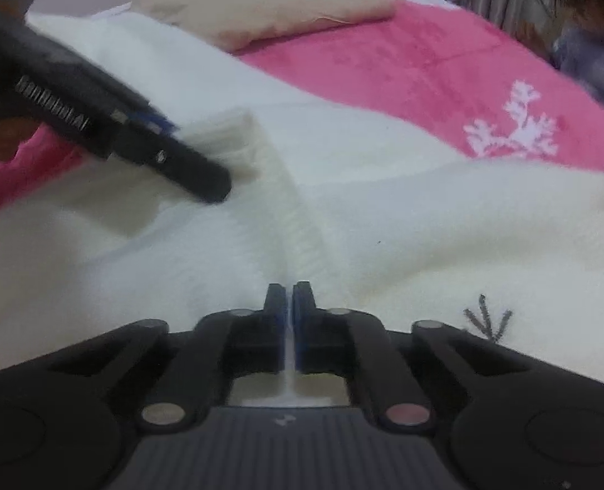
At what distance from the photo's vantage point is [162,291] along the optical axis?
0.163m

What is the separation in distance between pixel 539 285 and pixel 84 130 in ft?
0.744

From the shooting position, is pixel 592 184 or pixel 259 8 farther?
pixel 259 8

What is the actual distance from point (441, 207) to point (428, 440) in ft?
0.545

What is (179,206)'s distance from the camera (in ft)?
0.609

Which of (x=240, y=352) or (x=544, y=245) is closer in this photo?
(x=240, y=352)

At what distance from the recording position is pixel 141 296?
16.3cm

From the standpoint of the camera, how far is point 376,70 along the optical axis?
331mm

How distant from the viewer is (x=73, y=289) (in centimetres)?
16.3

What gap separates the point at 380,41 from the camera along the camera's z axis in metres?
0.367

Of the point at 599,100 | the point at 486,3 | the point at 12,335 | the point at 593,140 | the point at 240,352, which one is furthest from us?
the point at 486,3

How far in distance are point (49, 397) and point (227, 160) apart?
0.147 m

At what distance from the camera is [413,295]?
0.176 m

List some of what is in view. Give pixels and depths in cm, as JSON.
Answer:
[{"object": "sweater", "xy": [445, 232], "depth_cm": 20.0}]

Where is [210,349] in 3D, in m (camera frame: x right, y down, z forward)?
(-0.018, 0.021, 0.082)

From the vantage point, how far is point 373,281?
0.572 ft

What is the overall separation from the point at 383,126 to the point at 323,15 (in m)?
0.186

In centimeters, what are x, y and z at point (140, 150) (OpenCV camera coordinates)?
(-6.8, -3.9, 16.4)
